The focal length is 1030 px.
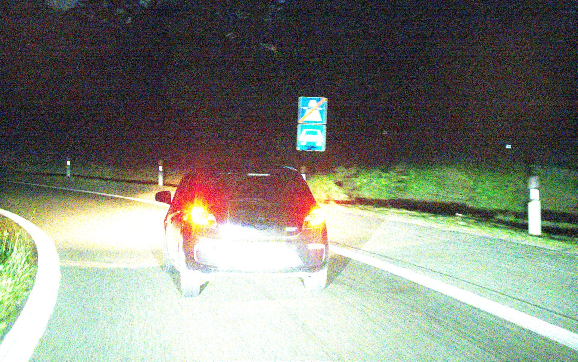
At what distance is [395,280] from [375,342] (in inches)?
164

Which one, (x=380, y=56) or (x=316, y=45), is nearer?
(x=380, y=56)

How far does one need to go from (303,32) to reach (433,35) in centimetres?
1311

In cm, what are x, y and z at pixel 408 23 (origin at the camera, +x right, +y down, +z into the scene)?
(412, -517, 3498)

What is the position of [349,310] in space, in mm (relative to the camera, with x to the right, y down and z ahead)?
(631, 1328, 10354)

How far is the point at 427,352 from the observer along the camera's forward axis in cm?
815

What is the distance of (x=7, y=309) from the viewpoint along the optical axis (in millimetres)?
9680

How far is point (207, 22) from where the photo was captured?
4252 centimetres

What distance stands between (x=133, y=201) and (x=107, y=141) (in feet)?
146

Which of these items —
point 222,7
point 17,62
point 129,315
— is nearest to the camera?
point 129,315

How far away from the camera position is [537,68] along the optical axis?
35897mm

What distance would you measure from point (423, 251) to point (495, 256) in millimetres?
1252

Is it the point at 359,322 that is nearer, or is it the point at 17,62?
the point at 359,322

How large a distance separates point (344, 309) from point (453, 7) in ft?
71.4

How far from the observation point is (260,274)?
33.3ft

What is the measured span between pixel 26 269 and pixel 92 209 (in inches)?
636

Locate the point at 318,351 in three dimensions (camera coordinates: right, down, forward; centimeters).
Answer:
(25, 137, 820)

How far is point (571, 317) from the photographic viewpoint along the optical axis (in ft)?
32.0

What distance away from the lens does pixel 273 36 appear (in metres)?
43.1

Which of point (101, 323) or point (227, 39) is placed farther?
point (227, 39)

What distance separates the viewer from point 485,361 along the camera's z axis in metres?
7.78

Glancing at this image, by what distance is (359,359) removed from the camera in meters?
7.88

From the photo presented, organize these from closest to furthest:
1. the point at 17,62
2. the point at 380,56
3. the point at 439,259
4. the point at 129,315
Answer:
the point at 129,315, the point at 439,259, the point at 380,56, the point at 17,62
